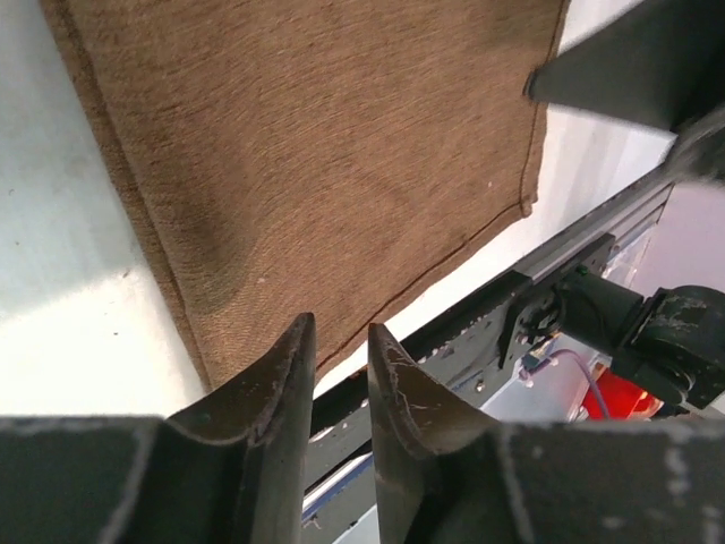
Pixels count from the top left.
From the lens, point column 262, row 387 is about 3.6 inches away.
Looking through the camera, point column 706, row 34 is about 8.2 inches away.
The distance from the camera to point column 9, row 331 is 5.1 inches.
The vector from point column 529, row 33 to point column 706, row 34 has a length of 2.9 inches.
